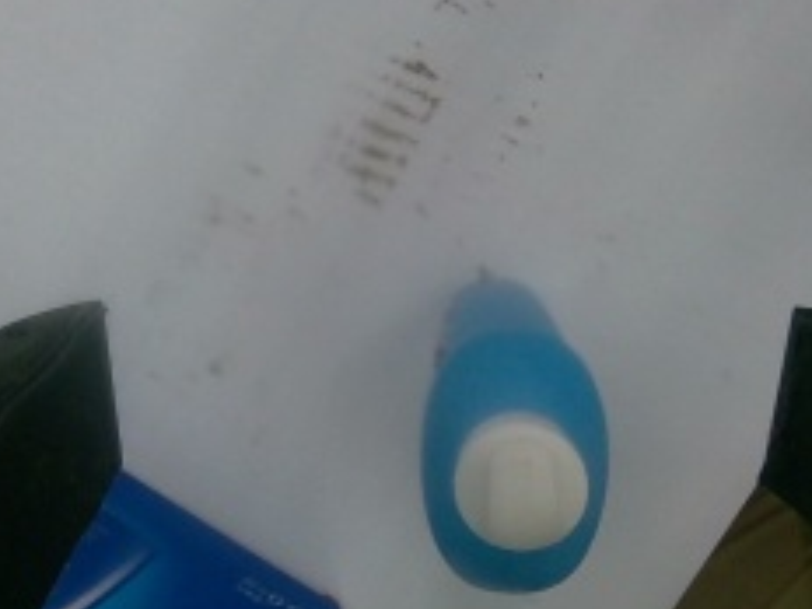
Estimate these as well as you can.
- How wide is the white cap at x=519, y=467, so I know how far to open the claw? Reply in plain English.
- That'd be about 1.2 in.
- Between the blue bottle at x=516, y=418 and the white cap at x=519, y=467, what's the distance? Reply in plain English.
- Approximately 0.6 in.
